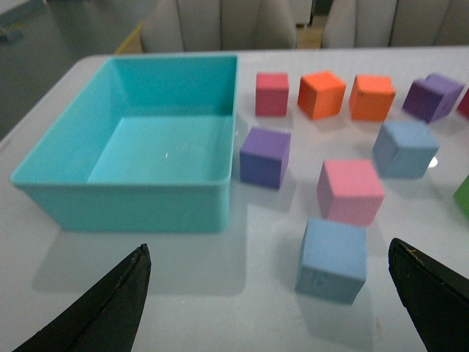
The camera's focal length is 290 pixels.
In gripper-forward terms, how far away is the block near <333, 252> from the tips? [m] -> 0.130
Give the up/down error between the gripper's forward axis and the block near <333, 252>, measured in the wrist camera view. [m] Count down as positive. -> +0.131
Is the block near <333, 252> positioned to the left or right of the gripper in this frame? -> right
